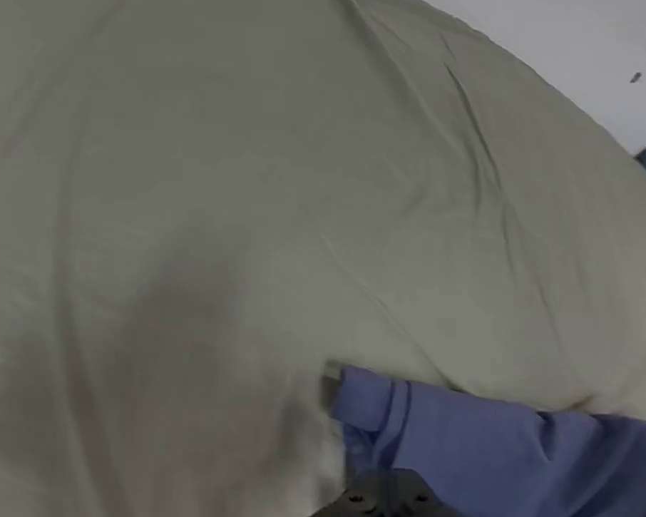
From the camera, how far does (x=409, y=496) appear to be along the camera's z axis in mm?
83

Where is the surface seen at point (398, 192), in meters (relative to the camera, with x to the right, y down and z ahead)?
(0.059, -0.053, 0.317)

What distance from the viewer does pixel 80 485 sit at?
0.132 metres

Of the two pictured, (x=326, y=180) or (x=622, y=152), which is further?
(x=622, y=152)

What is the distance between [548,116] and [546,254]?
447 mm

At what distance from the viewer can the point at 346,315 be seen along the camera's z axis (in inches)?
9.17

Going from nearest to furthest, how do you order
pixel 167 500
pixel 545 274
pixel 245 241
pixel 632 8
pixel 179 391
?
pixel 167 500 < pixel 179 391 < pixel 245 241 < pixel 545 274 < pixel 632 8

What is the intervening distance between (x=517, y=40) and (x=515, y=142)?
67.8 cm

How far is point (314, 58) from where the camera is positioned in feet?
1.281

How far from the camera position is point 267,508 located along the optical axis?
0.156 metres

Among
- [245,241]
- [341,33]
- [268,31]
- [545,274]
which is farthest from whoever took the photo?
[341,33]

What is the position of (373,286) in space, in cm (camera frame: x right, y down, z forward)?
(3.1, 1.7, 25.3)

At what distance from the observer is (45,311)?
0.550ft

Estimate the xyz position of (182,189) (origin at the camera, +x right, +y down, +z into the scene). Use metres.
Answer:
(-0.086, -0.043, 0.240)

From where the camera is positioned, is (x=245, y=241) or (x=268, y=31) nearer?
(x=245, y=241)

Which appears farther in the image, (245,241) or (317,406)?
(245,241)

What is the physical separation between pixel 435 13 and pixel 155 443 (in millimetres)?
907

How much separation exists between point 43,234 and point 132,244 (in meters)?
0.051

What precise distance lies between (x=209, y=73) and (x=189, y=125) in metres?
0.072

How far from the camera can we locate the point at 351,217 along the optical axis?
28.0cm

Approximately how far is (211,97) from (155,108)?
0.154ft

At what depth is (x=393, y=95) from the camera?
408 mm

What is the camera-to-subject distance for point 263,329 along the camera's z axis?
0.208 meters
